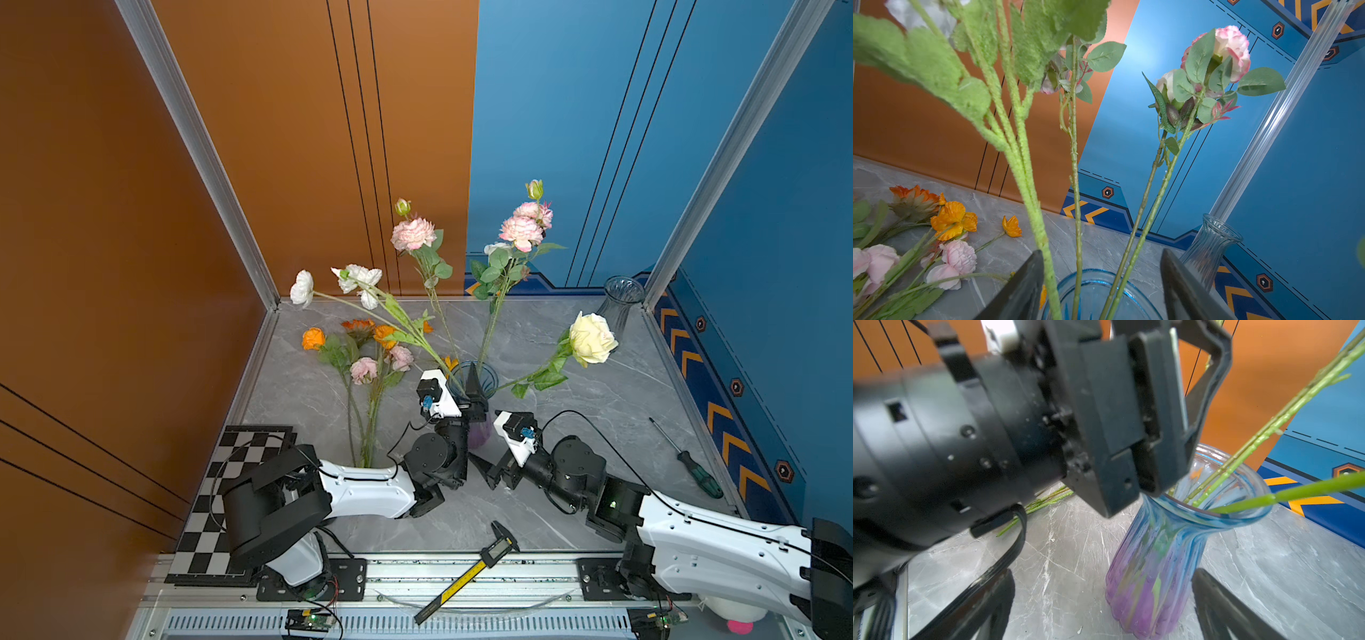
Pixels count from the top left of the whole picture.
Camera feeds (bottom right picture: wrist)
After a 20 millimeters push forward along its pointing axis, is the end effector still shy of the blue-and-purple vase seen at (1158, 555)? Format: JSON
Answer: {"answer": true}
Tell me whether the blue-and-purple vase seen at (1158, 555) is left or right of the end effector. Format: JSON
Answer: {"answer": "right"}
